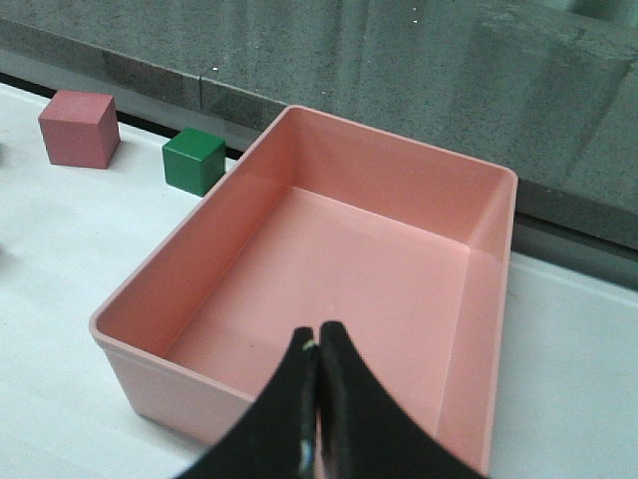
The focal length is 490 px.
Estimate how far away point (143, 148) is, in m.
0.587
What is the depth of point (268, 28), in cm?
66.4
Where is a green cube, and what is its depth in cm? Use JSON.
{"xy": [193, 155], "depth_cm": 51.0}
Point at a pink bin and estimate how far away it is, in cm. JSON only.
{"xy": [373, 230], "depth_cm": 52.8}
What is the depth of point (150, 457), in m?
0.332
